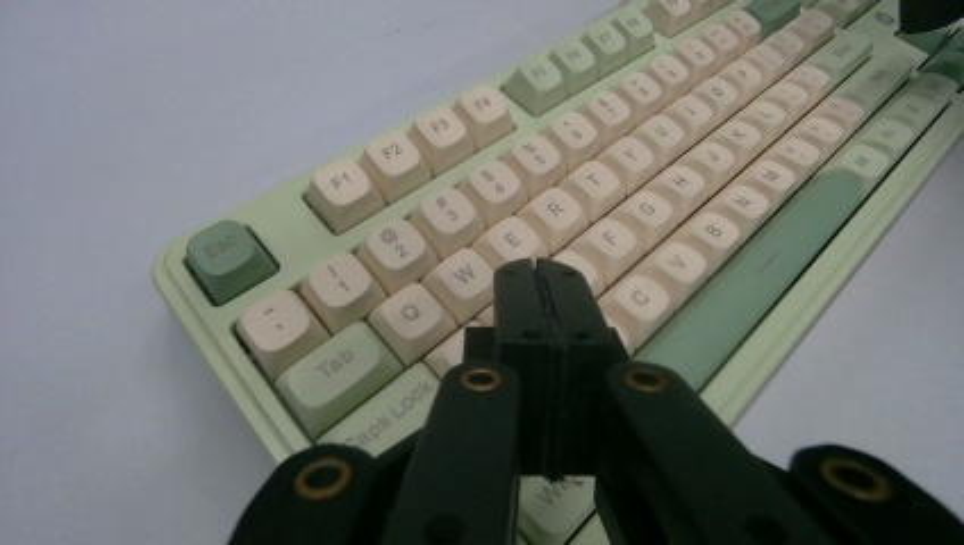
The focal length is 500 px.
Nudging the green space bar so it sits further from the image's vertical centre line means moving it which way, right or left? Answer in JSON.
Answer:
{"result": "right"}
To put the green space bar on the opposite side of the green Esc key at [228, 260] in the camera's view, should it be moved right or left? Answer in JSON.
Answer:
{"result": "left"}
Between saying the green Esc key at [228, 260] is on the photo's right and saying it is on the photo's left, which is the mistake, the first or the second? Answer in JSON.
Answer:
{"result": "the first"}
